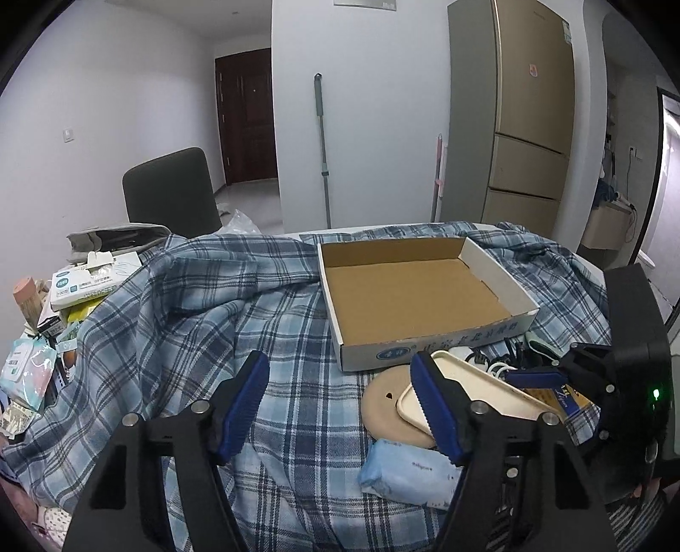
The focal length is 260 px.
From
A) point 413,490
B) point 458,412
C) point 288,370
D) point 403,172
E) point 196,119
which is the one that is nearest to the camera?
point 458,412

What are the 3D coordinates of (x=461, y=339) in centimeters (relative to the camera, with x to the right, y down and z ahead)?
(11.8, 5.1, 23.1)

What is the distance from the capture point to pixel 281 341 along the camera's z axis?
27.1cm

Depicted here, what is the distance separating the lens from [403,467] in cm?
13.7

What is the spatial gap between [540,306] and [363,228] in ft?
1.16

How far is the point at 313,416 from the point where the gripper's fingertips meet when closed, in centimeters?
10.5

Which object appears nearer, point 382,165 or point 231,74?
point 382,165

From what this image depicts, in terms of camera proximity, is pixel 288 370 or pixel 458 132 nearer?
pixel 288 370

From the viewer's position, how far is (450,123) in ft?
3.75

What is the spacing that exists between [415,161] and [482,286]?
47.53 inches

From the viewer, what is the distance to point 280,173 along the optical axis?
1.29 metres

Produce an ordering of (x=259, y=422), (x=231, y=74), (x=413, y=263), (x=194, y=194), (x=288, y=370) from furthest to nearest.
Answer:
(x=231, y=74)
(x=194, y=194)
(x=413, y=263)
(x=288, y=370)
(x=259, y=422)

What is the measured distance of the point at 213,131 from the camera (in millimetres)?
2985

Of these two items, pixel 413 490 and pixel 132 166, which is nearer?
pixel 413 490

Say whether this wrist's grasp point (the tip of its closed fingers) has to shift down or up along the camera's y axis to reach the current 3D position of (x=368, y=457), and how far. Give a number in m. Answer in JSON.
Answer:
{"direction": "down", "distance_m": 0.083}

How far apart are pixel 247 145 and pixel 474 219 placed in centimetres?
353.3

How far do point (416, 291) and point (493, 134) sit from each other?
3.145 ft

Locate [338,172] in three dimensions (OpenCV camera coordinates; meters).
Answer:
(-0.010, -0.617, 1.313)

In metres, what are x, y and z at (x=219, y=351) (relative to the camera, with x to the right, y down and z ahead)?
(-0.118, 0.064, 0.230)

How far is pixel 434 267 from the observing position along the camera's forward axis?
1.235 feet

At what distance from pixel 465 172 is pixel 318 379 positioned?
1284 mm

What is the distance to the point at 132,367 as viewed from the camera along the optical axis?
19.7 centimetres

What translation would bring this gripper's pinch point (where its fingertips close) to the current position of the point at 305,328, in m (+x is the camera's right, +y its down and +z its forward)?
(-0.038, 0.011, 0.156)

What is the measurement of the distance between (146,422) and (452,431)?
0.10 metres

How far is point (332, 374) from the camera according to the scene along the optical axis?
23.8 centimetres

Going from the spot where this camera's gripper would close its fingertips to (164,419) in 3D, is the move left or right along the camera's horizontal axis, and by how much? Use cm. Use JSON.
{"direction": "left", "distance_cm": 5.9}

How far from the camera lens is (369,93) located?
1063 millimetres
